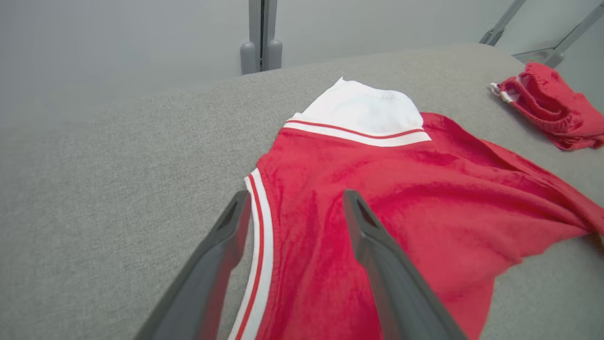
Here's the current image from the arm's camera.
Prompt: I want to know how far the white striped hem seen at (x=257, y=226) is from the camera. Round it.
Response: 0.18 metres

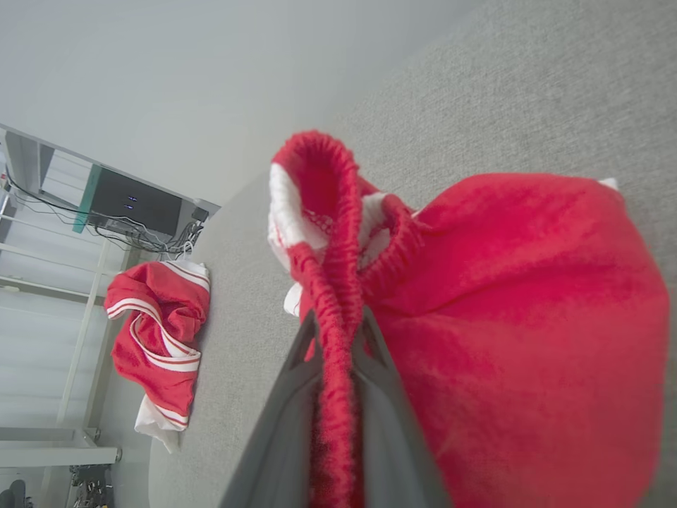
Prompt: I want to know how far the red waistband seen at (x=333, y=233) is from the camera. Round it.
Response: 0.10 metres

